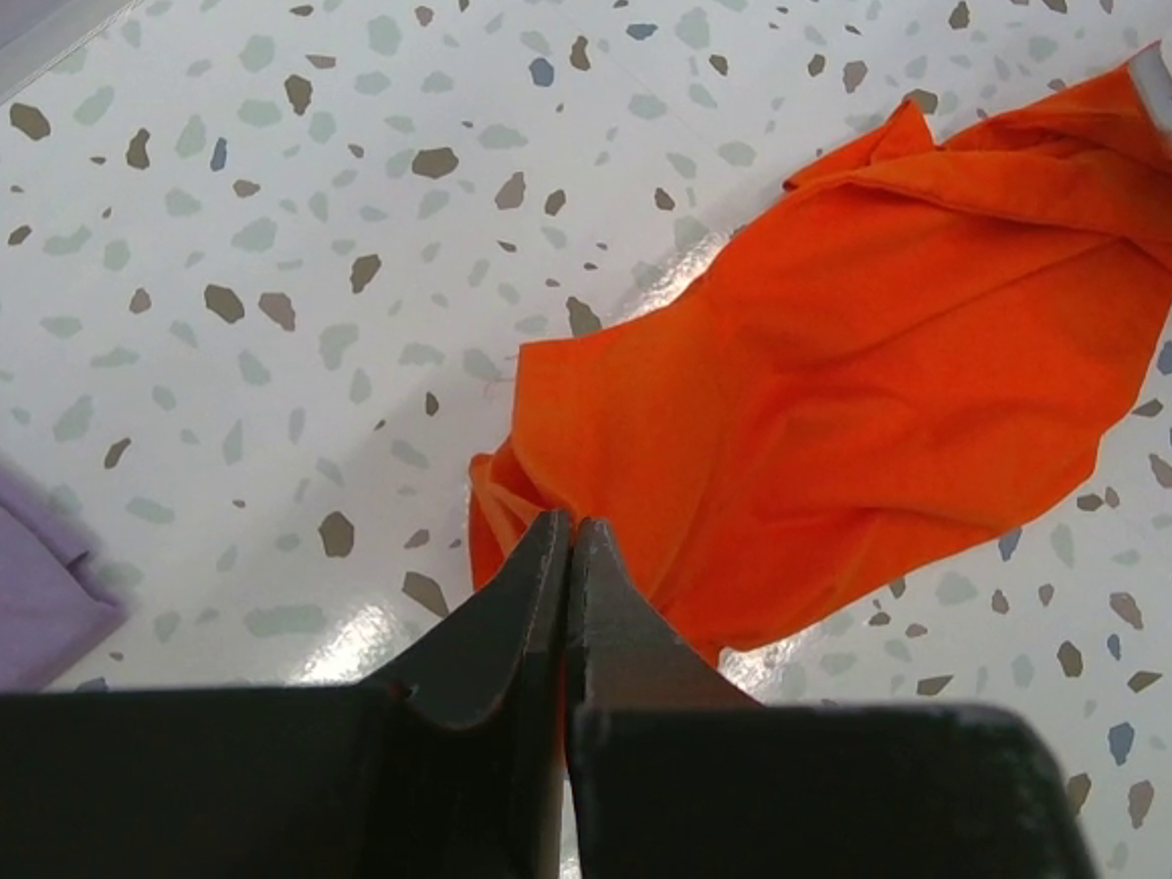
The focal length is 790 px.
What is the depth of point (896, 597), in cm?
35.6
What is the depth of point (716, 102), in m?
0.394
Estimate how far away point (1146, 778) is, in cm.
35.5
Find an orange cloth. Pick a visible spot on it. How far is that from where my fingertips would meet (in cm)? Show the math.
Where the fingertips would meet: pixel (573, 530), depth ≈ 14.8 cm
Orange cloth: pixel (898, 368), depth ≈ 34.8 cm
Forward = object depth − fingertip depth = 34.8 − 14.8 = 20.0 cm
Right of the fingertips ≈ 13.3 cm
Down from the fingertips ≈ -3.8 cm
Total distance = √(forward² + right² + down²) = √(20.0² + 13.3² + (-3.8)²) = 24.3 cm
